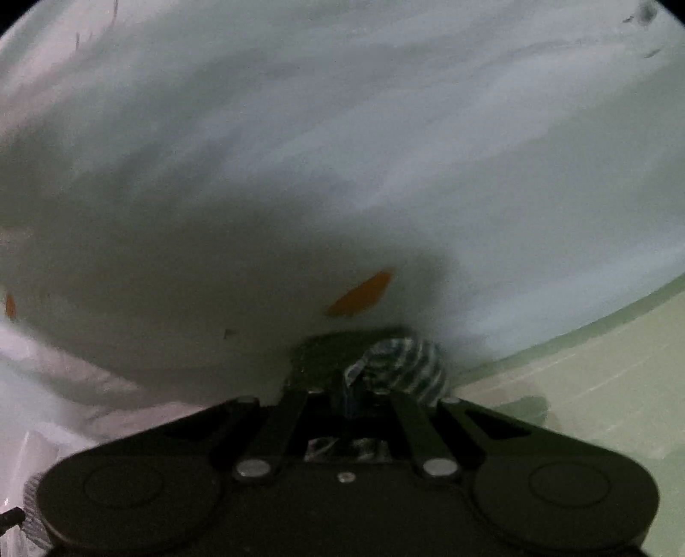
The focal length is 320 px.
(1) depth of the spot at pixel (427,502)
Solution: 5 centimeters
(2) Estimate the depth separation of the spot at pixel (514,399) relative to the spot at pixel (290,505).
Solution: 19 centimeters
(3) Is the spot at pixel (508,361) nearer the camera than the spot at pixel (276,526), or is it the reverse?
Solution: the spot at pixel (276,526)
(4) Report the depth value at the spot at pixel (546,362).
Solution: 24 centimeters
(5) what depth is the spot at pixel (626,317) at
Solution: 24 centimeters
